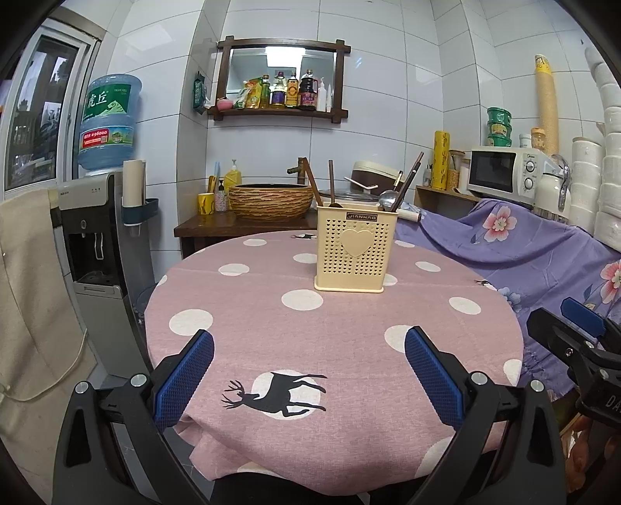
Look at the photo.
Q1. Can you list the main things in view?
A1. There is a covered table, a utensil holder, a woven basin, a water dispenser, a microwave, a mirror with a shelf of bottles, and stacks of white containers.

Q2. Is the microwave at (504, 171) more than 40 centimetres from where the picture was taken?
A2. Yes

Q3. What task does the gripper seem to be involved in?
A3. It seems to be facing a table with a holder full of utensils, perhaps to handle the utensils, though nothing is held yet.

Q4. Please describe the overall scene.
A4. This is a white-tiled room that looks like a kitchen or dining area, with a round table under a pink cloth with white spots and a dark deer design. A cream holder with utensils stands on the table, and a water dispenser is off to the left. On the right, a microwave sits behind a purple floral cloth, and black gripper jaws with blue pads reach in from the bottom.

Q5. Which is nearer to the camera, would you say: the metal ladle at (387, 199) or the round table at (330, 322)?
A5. The round table

